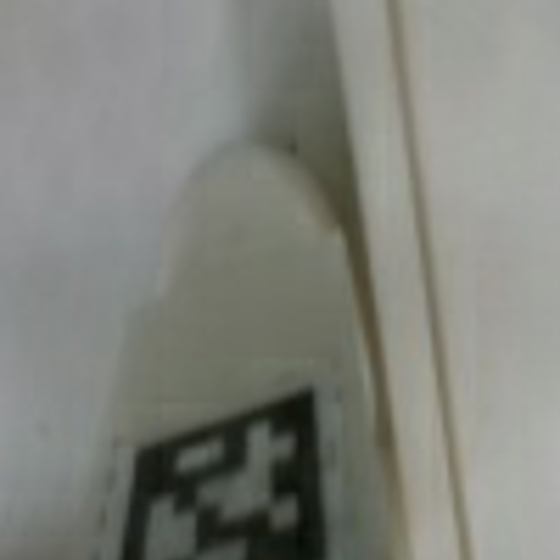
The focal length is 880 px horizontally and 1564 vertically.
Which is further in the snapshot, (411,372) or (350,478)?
(411,372)

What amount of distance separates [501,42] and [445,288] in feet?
0.065

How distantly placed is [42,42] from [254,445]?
6.6cm

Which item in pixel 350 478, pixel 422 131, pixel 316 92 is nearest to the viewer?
pixel 350 478

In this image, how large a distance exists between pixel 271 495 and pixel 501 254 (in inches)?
1.84

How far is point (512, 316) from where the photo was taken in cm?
12.3

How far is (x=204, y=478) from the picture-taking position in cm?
9.4

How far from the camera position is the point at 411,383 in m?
0.125

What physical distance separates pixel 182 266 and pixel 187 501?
0.044 metres

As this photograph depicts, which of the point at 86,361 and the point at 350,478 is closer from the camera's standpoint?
the point at 350,478

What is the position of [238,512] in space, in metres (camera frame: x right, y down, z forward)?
(-0.004, 0.013, 0.089)

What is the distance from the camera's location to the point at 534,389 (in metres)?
0.125

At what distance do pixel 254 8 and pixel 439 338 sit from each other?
0.139 feet

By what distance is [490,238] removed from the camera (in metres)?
0.120

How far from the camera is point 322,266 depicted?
0.118 meters

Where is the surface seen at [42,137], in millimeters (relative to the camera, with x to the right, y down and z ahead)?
(-39, -13, 144)

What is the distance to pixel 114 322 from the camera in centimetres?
15.0

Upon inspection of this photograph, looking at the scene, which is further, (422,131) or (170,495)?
(422,131)

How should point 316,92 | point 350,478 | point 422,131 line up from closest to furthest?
point 350,478 → point 422,131 → point 316,92

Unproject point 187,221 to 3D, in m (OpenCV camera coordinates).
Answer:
(-0.015, -0.005, 0.140)

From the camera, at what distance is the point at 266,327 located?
110mm

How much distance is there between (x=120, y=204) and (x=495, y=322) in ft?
0.203

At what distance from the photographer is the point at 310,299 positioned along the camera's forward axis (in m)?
0.113
